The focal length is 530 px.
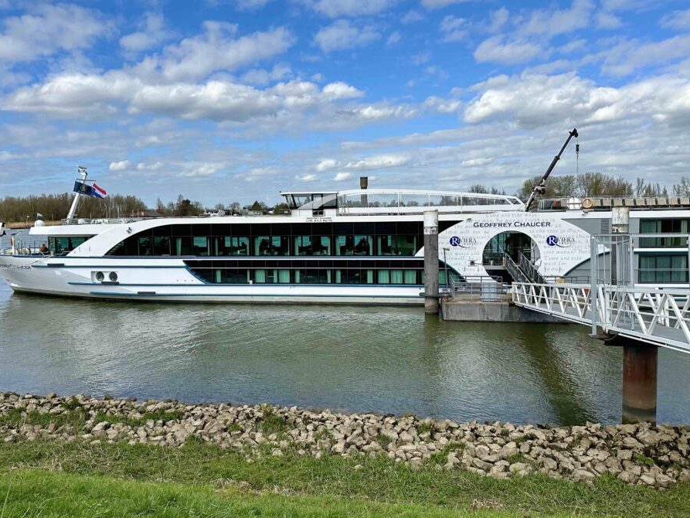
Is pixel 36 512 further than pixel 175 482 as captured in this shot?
No

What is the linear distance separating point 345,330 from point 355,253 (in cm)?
681

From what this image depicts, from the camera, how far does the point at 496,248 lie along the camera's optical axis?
27.3 m

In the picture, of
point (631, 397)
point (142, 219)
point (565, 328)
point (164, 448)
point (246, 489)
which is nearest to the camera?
point (246, 489)

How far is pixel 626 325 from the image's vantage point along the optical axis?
1215cm

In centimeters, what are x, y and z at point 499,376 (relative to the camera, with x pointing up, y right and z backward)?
(-356, 470, -1646)

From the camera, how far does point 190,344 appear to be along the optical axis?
2057 centimetres

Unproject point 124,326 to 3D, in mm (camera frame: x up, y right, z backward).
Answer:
(-3113, -10143, -24148)

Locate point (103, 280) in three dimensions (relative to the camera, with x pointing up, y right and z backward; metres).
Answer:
(-1.21, -13.79, -29.79)

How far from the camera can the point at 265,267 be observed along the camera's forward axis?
29.5 metres

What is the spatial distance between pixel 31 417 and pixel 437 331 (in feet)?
50.4

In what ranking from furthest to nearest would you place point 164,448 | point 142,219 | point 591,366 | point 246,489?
1. point 142,219
2. point 591,366
3. point 164,448
4. point 246,489

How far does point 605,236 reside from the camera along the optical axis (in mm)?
12030

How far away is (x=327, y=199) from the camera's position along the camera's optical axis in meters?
29.7

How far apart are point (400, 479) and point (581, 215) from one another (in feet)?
71.2

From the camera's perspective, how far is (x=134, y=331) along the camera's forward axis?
23118 millimetres

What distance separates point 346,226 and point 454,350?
36.7 feet

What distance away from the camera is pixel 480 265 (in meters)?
27.3

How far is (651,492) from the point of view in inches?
329

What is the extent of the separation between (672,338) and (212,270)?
23.3 meters

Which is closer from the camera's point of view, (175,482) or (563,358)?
(175,482)

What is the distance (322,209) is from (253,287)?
5.72m

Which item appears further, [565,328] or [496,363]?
[565,328]
